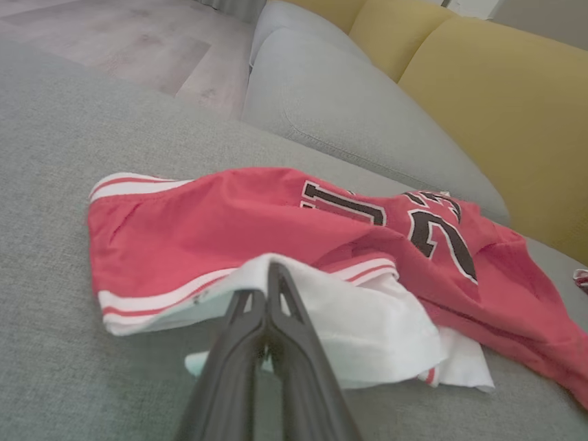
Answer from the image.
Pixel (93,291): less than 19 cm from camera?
Yep
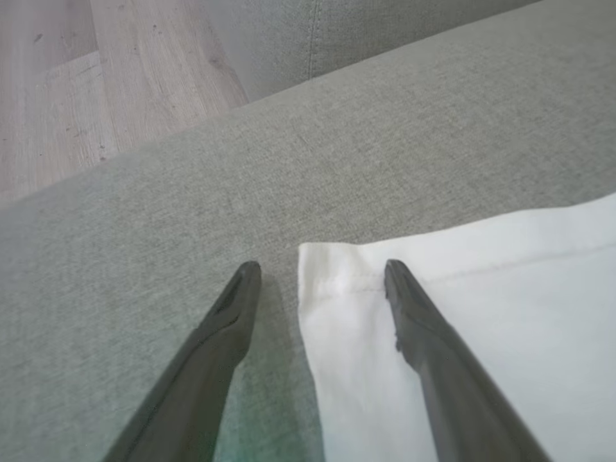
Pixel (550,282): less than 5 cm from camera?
Nope
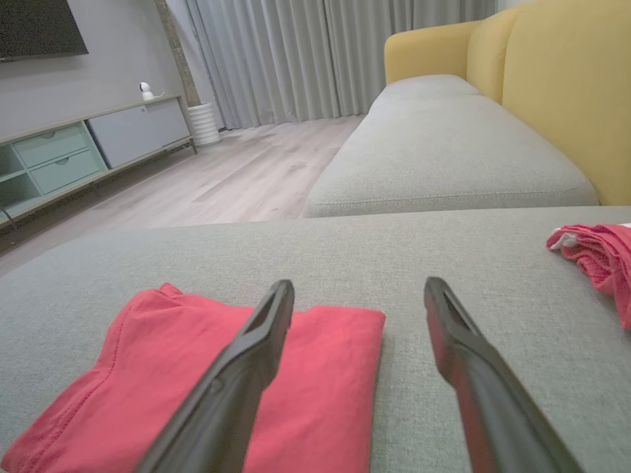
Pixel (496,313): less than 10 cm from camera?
Nope
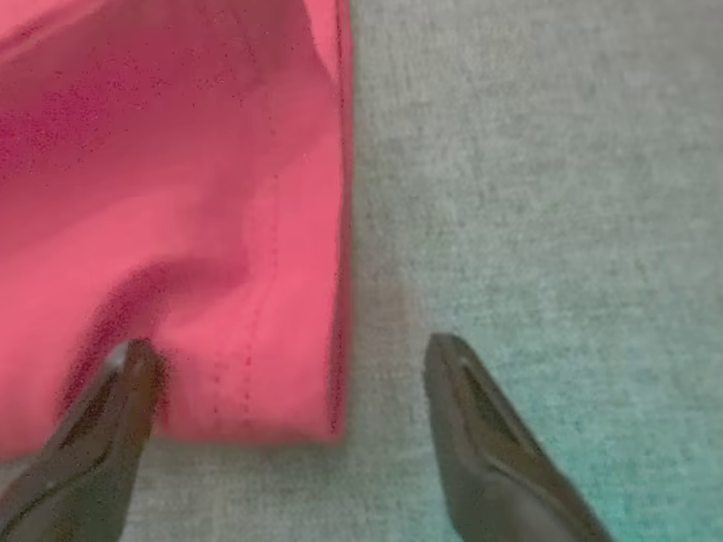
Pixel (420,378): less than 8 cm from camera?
Nope
